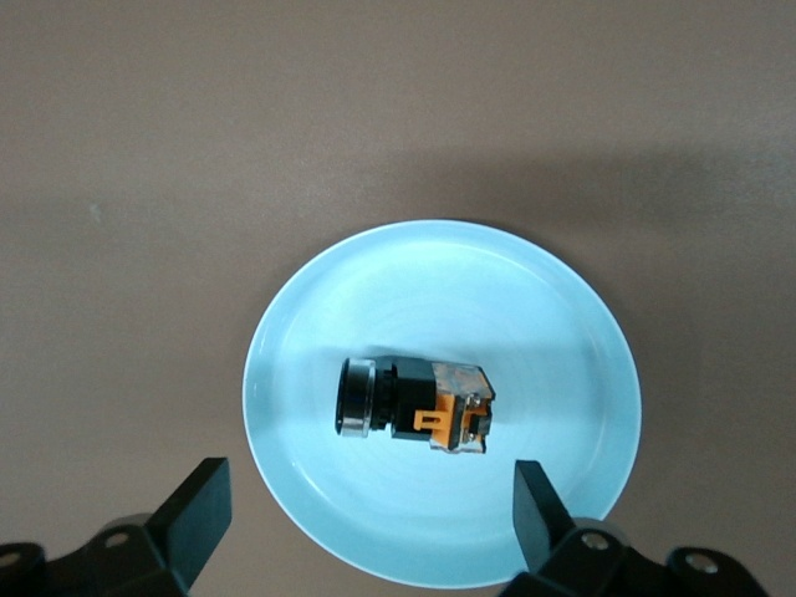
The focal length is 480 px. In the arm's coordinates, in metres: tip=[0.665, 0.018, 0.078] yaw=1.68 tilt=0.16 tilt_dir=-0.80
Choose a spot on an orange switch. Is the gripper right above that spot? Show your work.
Orange switch: at (418, 404)
Going straight down, the gripper lands at: (391, 428)
Gap right in the picture ≈ 0.012 m
Gap up in the picture ≈ 0.011 m
Picture right, in the arm's axes = (cos(yaw), sin(yaw)) = (cos(1.68), sin(1.68)) = (-0.109, 0.994)
Picture up, in the arm's axes = (-sin(yaw), cos(yaw)) = (-0.994, -0.109)
Move = gap right × picture right + gap up × picture up = 0.012 × (-0.109, 0.994) + 0.011 × (-0.994, -0.109) = (-0.012, 0.011) m
Goal = tip + move = (0.665, 0.018) + (-0.012, 0.011) = (0.653, 0.029) m
Length of the move = √((-0.012)² + 0.011²) = 0.016 m
Lined up (within 0.02 m)? 0.016 < 0.02, so yes
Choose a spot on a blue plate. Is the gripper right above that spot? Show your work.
Blue plate: at (549, 312)
Going straight down, the gripper lands at: (391, 428)
Gap right in the picture ≈ 0.069 m
Gap up in the picture ≈ 0.046 m
Picture right, in the arm's axes = (cos(yaw), sin(yaw)) = (cos(1.68), sin(1.68)) = (-0.109, 0.994)
Picture up, in the arm's axes = (-sin(yaw), cos(yaw)) = (-0.994, -0.109)
Move = gap right × picture right + gap up × picture up = 0.069 × (-0.109, 0.994) + 0.046 × (-0.994, -0.109) = (-0.053, 0.064) m
Goal = tip + move = (0.665, 0.018) + (-0.053, 0.064) = (0.612, 0.082) m
Length of the move = √((-0.053)² + 0.064²) = 0.083 m
Lined up (within 0.02 m)? 0.083 ≥ 0.02, so no
